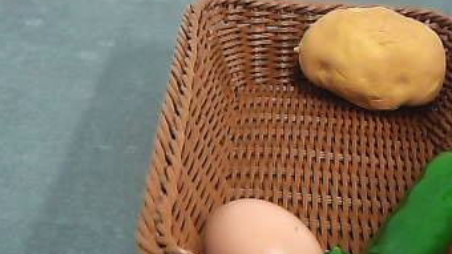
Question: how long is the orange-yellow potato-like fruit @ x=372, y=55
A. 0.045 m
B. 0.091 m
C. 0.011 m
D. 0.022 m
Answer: B

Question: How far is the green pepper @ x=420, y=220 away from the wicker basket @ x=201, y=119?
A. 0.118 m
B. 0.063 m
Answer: A

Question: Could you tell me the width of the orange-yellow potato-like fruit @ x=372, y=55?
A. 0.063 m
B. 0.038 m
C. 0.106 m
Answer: A

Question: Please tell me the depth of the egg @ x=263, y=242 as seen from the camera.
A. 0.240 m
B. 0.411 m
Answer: A

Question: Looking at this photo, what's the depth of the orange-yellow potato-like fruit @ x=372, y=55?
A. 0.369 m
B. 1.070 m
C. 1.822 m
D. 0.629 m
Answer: A

